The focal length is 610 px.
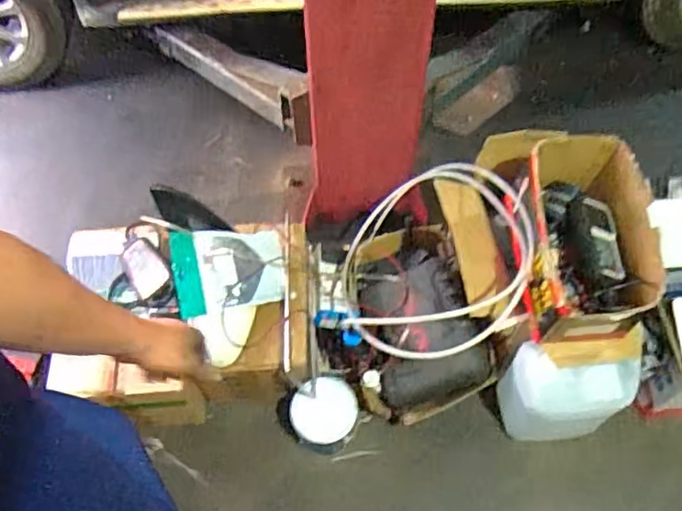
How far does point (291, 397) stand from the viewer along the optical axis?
1.426 meters

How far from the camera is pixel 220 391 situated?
143.3 centimetres

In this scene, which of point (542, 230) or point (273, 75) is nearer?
point (542, 230)

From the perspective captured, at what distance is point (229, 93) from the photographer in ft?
7.021

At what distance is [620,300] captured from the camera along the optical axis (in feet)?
3.731

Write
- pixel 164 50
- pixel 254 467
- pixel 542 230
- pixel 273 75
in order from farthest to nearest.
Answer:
pixel 164 50 → pixel 273 75 → pixel 254 467 → pixel 542 230

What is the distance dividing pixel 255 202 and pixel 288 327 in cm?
87.1

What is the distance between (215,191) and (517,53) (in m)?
1.178

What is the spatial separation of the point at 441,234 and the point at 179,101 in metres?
1.176

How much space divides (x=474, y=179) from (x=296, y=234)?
1.495 ft

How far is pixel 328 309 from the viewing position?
1.548 meters

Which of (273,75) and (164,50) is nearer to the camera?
(273,75)

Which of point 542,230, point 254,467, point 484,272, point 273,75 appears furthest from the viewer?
point 273,75

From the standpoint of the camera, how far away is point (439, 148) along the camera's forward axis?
2370 millimetres

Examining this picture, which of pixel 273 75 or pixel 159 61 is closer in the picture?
pixel 273 75

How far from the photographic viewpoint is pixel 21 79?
2.384m

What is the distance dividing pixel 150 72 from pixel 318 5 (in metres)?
0.975

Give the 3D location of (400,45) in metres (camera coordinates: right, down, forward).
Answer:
(0.153, -0.538, 1.563)

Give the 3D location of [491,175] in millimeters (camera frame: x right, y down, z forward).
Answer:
(357, -189, 1448)

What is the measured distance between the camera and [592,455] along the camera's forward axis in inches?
58.64

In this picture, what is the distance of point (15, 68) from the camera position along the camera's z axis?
2.350 m

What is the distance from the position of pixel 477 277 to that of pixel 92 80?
68.68 inches

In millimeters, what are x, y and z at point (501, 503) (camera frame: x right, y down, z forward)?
(385, 595, 1467)
